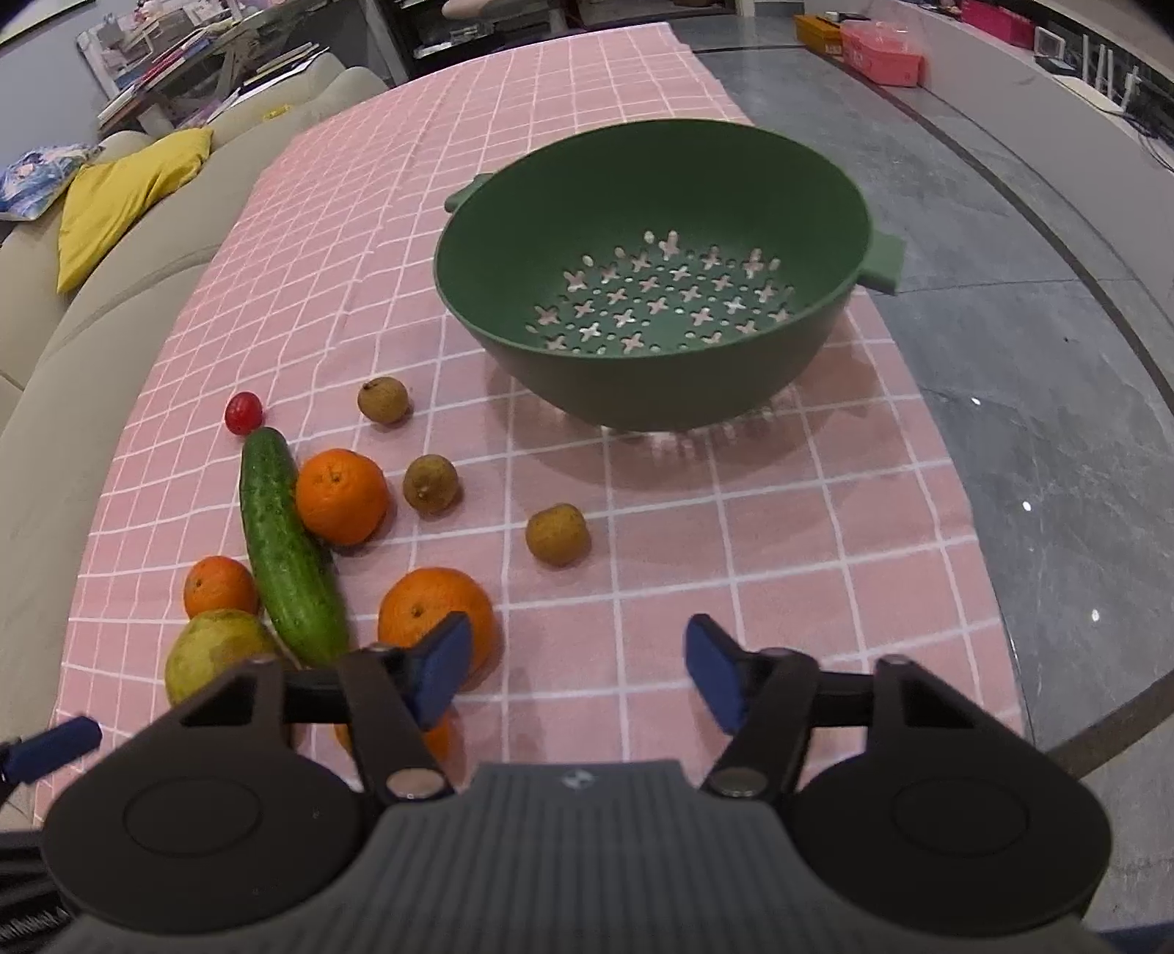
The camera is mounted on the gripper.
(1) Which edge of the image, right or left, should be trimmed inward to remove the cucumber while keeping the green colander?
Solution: left
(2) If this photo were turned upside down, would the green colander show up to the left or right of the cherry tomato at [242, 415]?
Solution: left
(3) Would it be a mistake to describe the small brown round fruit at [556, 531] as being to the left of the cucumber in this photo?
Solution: yes
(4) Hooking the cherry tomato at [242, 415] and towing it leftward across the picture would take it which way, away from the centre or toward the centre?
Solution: away from the centre
